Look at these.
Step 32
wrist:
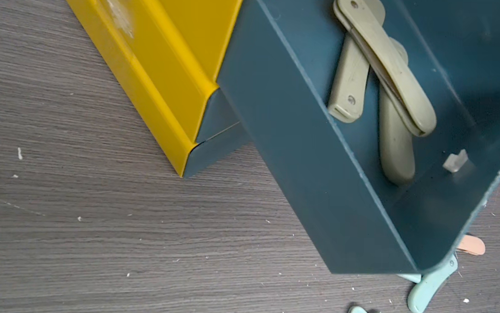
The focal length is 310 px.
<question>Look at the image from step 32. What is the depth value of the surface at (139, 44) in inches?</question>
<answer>8.7 inches</answer>
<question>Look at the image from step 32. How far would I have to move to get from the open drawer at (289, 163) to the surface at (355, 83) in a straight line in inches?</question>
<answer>3.3 inches</answer>
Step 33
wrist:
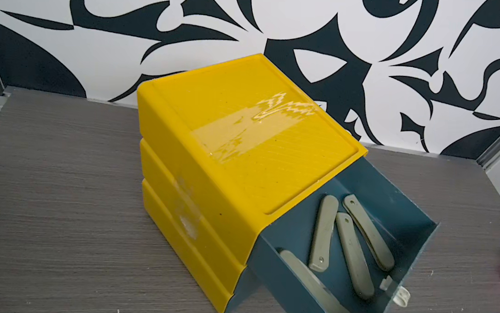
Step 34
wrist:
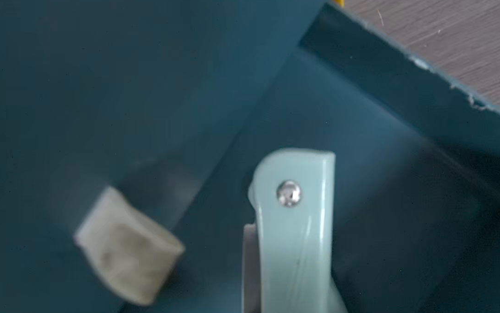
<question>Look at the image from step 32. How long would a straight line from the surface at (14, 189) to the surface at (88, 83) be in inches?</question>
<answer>4.2 inches</answer>
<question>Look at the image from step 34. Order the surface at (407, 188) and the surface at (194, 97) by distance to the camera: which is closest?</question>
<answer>the surface at (194, 97)</answer>
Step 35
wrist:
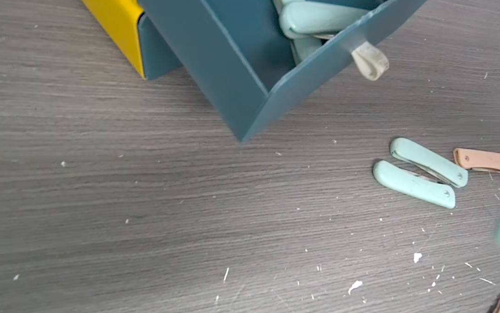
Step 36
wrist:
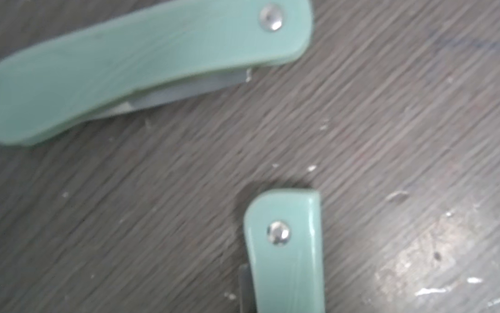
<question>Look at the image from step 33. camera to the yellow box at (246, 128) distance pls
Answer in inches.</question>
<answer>13.2 inches</answer>
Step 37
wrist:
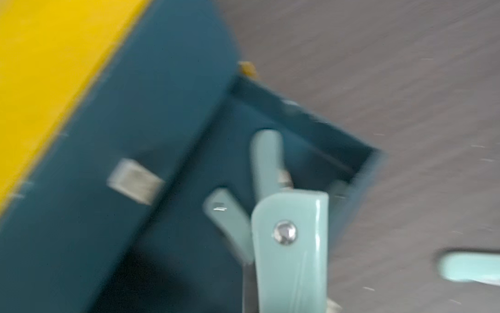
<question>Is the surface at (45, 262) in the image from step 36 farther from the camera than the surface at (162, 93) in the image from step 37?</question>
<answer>nope</answer>
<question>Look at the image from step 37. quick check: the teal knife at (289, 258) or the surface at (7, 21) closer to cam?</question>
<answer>the teal knife at (289, 258)</answer>
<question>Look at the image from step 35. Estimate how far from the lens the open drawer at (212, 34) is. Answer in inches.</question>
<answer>5.9 inches</answer>
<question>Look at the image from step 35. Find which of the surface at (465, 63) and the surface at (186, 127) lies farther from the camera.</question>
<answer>the surface at (465, 63)</answer>
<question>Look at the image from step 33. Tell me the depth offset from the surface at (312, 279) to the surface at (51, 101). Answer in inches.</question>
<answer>12.6 inches</answer>
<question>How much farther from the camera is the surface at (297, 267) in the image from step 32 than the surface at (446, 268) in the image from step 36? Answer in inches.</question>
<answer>8.8 inches</answer>
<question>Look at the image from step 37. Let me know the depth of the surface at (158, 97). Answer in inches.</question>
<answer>6.5 inches</answer>
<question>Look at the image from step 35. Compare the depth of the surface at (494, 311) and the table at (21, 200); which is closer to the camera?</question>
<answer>the table at (21, 200)</answer>
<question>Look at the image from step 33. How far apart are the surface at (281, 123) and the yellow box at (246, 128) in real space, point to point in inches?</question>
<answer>1.8 inches</answer>
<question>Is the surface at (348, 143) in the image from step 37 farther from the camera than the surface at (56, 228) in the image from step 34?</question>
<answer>yep</answer>
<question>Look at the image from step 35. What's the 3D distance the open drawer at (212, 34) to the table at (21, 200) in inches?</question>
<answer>6.8 inches</answer>
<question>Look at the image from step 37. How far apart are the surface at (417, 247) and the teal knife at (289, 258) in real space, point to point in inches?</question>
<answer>9.5 inches</answer>
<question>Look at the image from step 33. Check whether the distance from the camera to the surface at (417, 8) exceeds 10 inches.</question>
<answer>yep</answer>
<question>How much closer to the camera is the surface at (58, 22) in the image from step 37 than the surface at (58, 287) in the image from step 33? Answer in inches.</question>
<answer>10.2 inches</answer>
